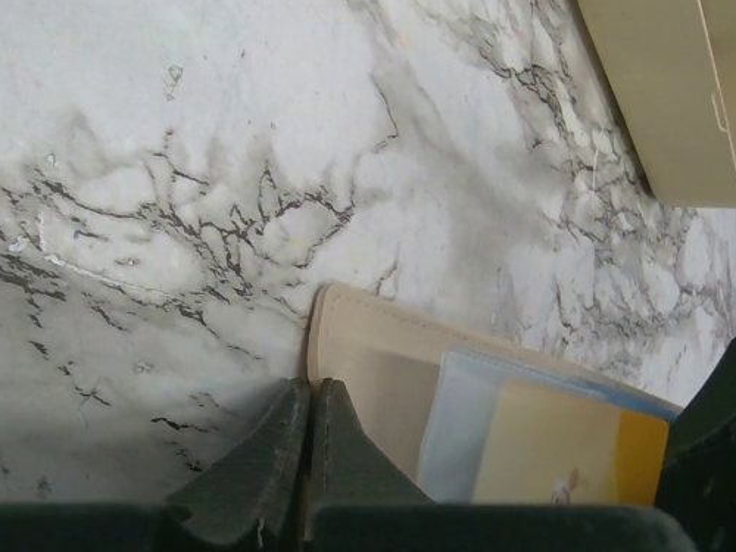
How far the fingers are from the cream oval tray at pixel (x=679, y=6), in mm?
184 mm
